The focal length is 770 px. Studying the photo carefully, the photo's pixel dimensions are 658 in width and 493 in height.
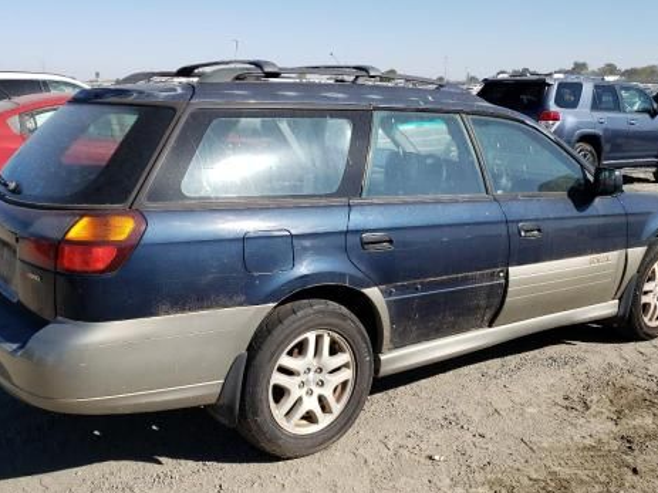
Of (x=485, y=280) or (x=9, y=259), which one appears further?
(x=485, y=280)

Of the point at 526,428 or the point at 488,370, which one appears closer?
the point at 526,428

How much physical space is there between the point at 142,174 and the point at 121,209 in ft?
0.60

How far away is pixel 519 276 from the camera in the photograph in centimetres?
429

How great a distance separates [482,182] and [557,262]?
700 millimetres

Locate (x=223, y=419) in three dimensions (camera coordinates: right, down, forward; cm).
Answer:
(-46, 76, 334)

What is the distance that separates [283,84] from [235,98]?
0.39 m

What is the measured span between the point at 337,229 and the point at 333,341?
0.52 m

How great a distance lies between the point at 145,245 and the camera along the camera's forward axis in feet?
9.94

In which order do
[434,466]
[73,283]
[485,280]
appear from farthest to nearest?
[485,280]
[434,466]
[73,283]

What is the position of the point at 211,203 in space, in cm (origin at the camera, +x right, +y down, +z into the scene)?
(-50, -18, 325)

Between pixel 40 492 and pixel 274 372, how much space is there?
3.64 feet

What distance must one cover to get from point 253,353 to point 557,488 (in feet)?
4.78

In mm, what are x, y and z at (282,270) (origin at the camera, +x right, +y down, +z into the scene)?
(-203, 105, 3332)

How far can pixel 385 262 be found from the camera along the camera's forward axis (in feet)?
12.2

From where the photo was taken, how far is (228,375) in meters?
3.26

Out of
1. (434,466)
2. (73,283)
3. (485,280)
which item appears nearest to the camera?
(73,283)

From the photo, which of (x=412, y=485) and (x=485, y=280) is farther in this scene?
(x=485, y=280)

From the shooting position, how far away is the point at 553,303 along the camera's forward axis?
457 centimetres

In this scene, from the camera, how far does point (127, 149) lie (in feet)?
10.7

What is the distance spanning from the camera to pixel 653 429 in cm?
396

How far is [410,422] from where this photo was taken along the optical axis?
3.96m

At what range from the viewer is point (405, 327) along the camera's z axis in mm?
3854
